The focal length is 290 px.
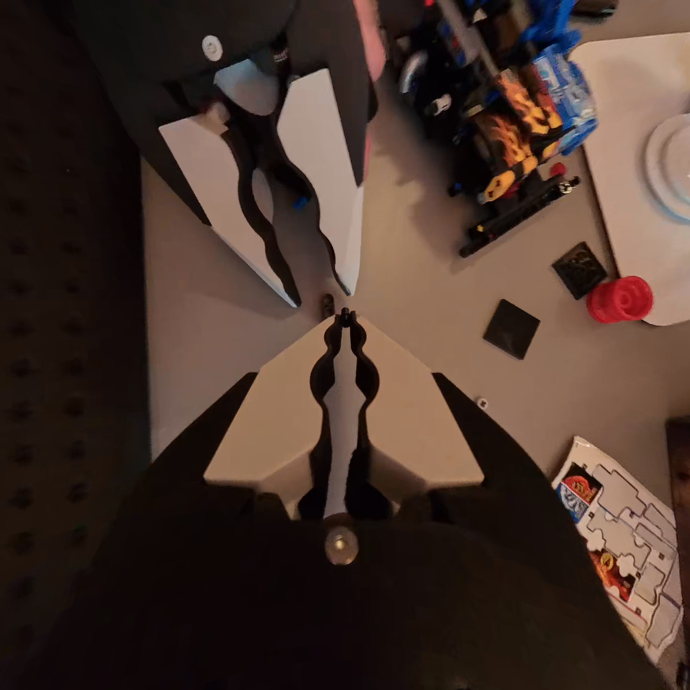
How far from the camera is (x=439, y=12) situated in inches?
5.82

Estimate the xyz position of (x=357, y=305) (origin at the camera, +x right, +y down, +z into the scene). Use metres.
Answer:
(0.008, -0.027, 0.194)

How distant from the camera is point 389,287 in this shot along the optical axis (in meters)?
0.20

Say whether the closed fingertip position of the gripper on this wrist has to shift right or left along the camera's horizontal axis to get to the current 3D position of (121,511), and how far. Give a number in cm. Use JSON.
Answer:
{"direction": "left", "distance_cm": 4.6}

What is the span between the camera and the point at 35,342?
15.0cm

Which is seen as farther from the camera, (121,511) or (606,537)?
(606,537)

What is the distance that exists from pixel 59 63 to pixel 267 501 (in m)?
0.26

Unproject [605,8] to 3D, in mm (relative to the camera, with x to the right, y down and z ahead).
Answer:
(203, -262, 226)

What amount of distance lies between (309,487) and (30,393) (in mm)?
168

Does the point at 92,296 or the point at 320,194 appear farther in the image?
the point at 92,296

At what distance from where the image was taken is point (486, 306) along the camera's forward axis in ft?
0.68

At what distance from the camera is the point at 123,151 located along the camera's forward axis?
0.17 m

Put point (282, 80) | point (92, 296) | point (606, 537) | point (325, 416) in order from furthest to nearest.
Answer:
point (606, 537) > point (92, 296) > point (282, 80) > point (325, 416)

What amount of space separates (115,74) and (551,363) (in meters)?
0.28

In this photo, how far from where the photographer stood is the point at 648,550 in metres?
0.21

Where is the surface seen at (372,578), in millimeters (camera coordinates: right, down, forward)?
(4, 37, 46)

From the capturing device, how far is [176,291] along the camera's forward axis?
18.0 centimetres

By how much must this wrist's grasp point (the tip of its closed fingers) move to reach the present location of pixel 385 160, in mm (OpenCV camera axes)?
(28, -115, 51)

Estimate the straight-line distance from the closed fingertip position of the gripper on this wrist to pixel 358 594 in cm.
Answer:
12.1

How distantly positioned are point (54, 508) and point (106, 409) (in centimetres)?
5.2

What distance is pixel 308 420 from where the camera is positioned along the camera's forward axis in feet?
0.25

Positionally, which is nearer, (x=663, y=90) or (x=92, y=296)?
(x=92, y=296)

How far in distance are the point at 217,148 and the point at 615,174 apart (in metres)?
0.28

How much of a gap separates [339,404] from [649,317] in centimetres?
24.3

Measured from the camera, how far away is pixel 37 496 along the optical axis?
0.14 meters

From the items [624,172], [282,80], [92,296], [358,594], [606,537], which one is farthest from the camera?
[624,172]

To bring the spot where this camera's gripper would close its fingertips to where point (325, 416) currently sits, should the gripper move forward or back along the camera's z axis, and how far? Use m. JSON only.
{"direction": "back", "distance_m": 0.073}
